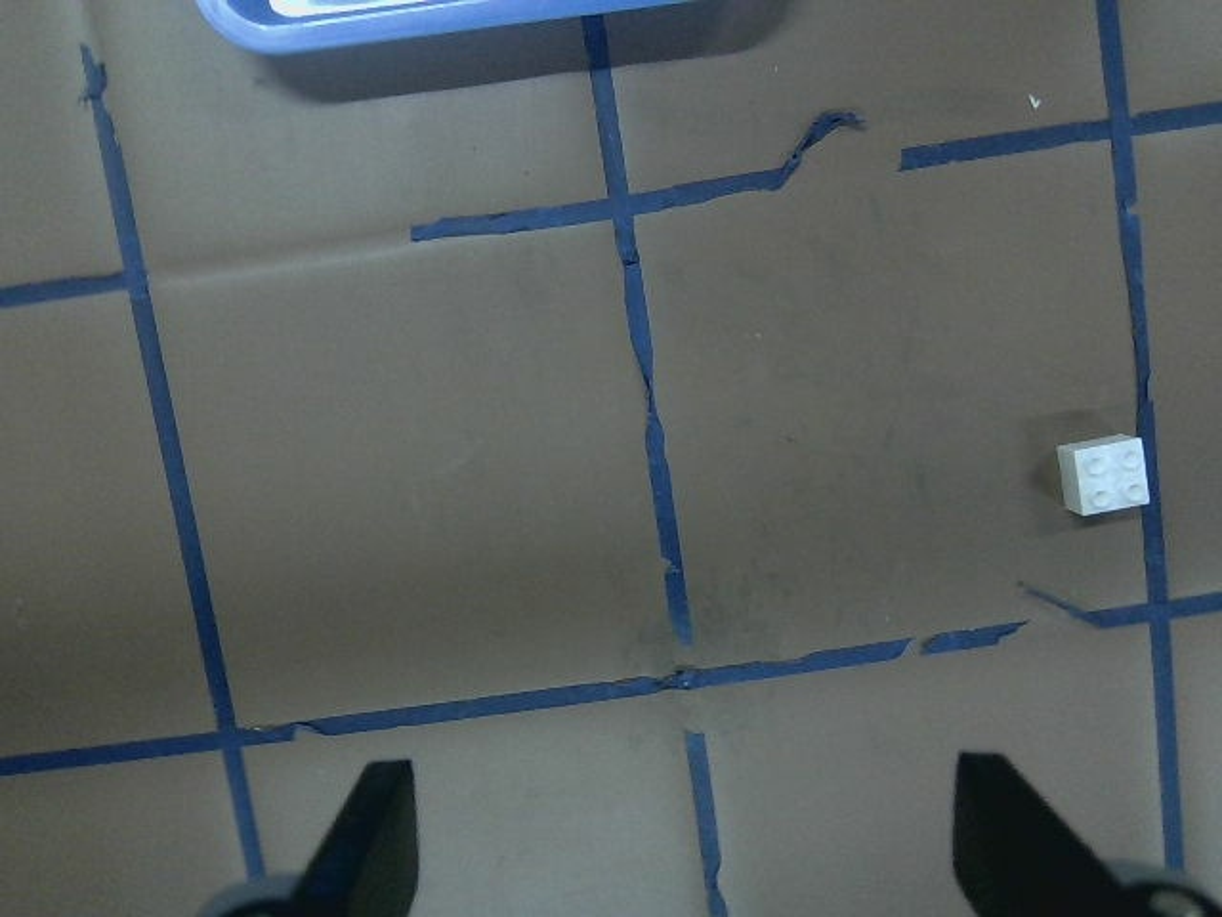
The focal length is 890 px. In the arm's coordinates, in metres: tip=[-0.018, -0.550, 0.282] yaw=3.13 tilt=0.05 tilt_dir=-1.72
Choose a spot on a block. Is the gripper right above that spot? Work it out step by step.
Block: pixel (1100, 469)
Where the gripper would land: (637, 537)
Offset right in the picture ≈ 0.216 m
Offset up in the picture ≈ 0.031 m
Picture right, in the arm's axes = (cos(yaw), sin(yaw)) = (cos(3.13), sin(3.13)) = (-1.000, 0.012)
Picture up, in the arm's axes = (-sin(yaw), cos(yaw)) = (-0.012, -1.000)
Move = offset right × picture right + offset up × picture up = 0.216 × (-1.000, 0.012) + 0.031 × (-0.012, -1.000) = (-0.216, -0.028) m
New position = tip + move = (-0.018, -0.550) + (-0.216, -0.028) = (-0.234, -0.578) m
Distance to move = √((-0.216)² + (-0.028)²) = 0.218 m
Lined up (within 0.02 m)? 0.218 ≥ 0.02, so no
